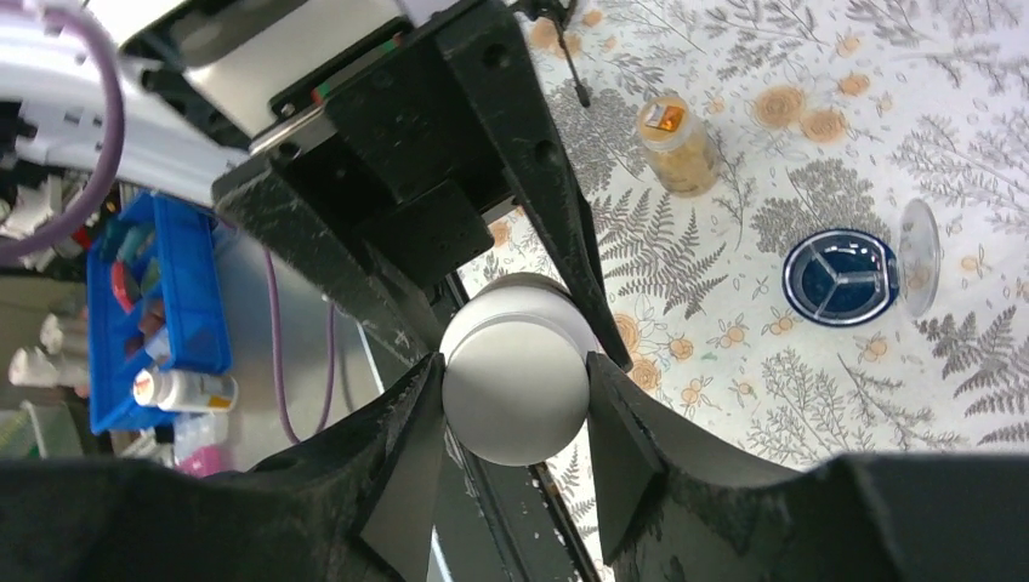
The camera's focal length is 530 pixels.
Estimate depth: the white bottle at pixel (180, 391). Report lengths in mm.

~648mm

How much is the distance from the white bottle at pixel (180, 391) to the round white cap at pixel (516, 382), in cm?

~67cm

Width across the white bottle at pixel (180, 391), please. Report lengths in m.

~0.05m

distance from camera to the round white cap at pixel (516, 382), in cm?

~13cm

